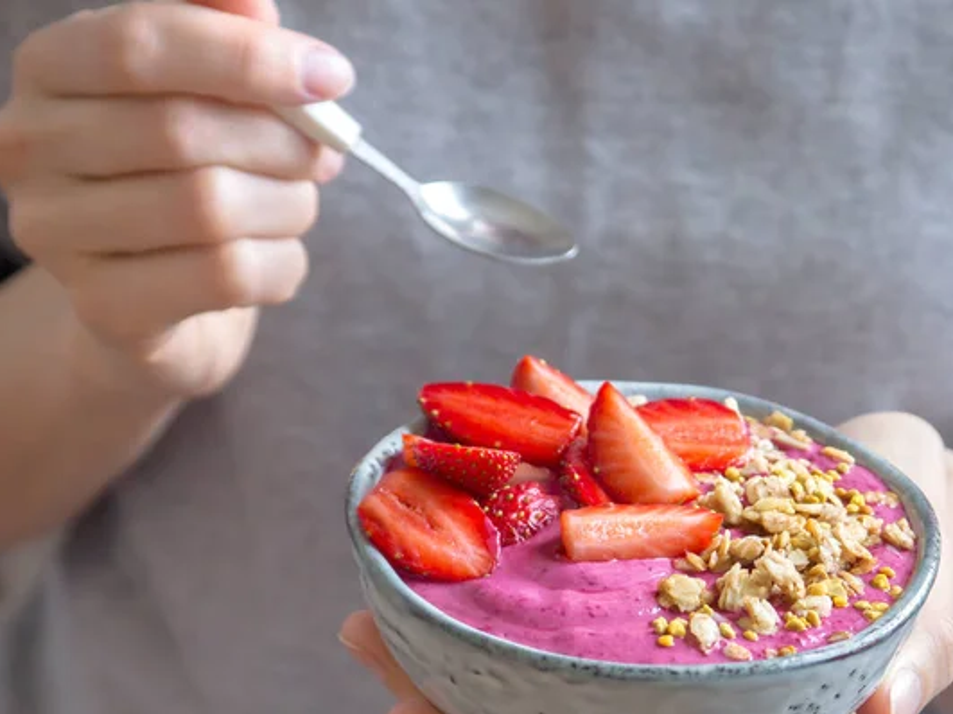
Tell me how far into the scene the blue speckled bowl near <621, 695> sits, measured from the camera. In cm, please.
32.0
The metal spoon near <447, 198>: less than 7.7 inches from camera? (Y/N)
N
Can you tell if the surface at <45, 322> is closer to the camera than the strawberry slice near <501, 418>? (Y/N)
N
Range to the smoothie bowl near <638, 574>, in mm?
347
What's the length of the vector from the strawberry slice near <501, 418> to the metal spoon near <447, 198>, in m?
0.084
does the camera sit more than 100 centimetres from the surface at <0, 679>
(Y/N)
N
